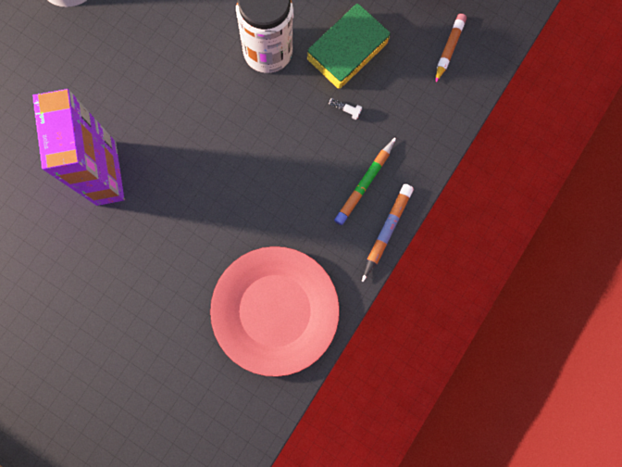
Compute the norm of the vector from the marker at [388, 229] to the plate at [274, 311].

185 millimetres

Would the plate at [274, 311] be farther from the viewpoint than the point at [327, 426]?

no

What's the camera's distance to the marker at [388, 229]?

796 millimetres

How far are the bolt at [346, 107] and the point at [405, 194] from each other?

144 millimetres

How long would a straight line from the point at [347, 178] to the point at [482, 333] be?

775 millimetres

Please identify which of the bolt at [346, 107] and the point at [405, 254] is nearest the camera.

the bolt at [346, 107]

does the point at [347, 178] exceed 1900 millimetres in distance from the camera

no

Which sits closer to the camera, the point at [62, 178] or the point at [482, 333], in this frame?

the point at [62, 178]

